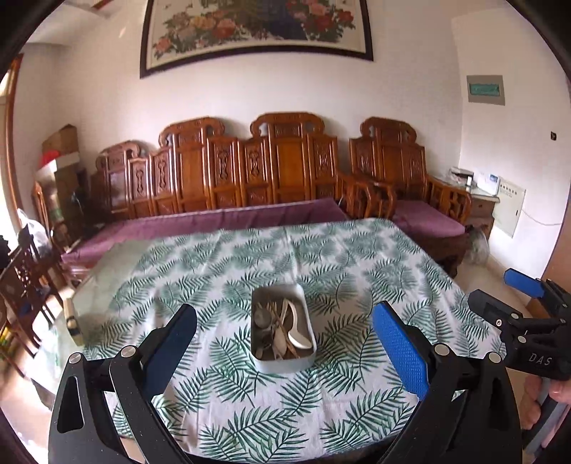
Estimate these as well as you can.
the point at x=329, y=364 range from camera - 38.3 centimeters
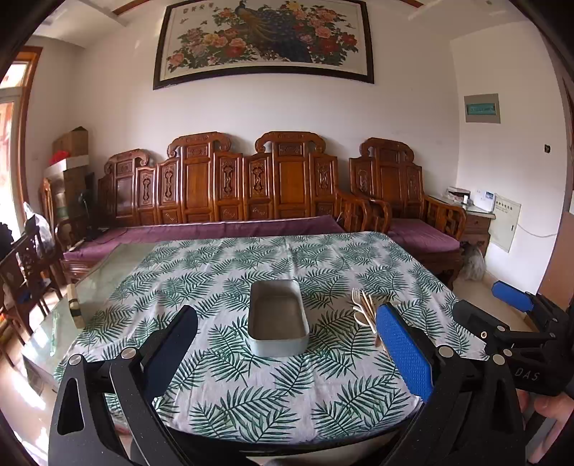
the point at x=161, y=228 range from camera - 143.1 centimeters
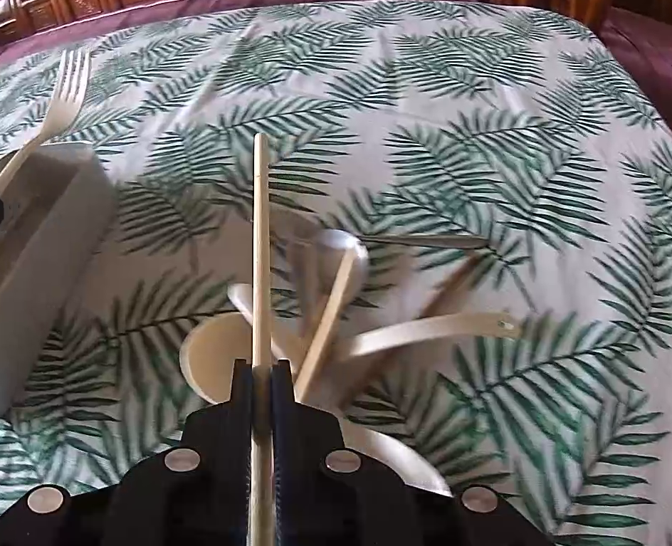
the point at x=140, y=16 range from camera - 99.5 centimeters
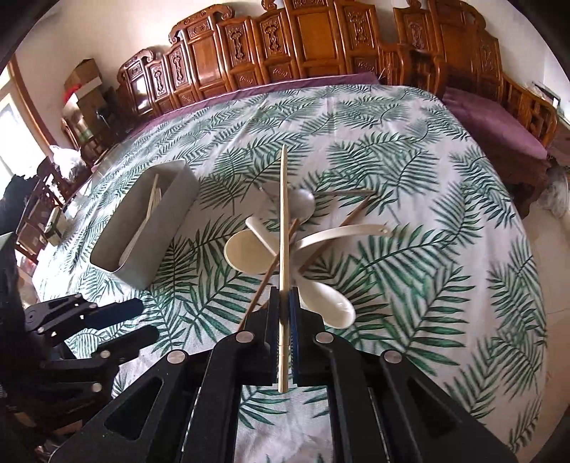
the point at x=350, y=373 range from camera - 6.0 centimeters
